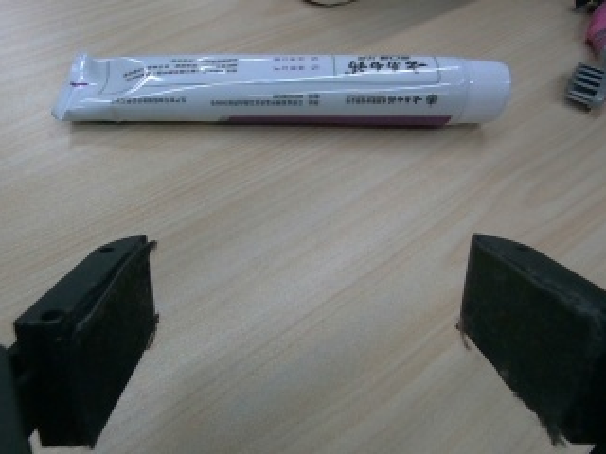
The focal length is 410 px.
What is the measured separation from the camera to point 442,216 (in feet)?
0.562

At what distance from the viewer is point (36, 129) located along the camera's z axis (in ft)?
0.564

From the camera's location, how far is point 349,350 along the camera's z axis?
0.439 ft

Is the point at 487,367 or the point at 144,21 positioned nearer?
the point at 487,367

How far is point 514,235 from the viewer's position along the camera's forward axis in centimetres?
17.0

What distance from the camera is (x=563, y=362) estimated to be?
6.9cm

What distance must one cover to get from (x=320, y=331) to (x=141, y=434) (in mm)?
61

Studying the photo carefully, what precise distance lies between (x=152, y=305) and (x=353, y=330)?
6.9 cm

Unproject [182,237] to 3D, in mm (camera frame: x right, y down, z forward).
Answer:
(-45, 4, 150)

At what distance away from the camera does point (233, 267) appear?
0.477ft

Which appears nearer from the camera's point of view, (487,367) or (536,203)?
(487,367)

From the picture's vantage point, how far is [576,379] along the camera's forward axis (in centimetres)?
6.7

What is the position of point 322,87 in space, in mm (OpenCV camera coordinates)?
(8, -59, 177)

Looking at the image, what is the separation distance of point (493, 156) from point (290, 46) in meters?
0.122

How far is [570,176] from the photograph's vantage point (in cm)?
19.4

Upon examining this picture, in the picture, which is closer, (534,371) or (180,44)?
(534,371)

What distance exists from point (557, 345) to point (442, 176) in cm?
12.3

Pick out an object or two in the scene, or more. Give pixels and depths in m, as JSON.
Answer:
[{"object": "tube", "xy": [273, 89], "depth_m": 0.175}]
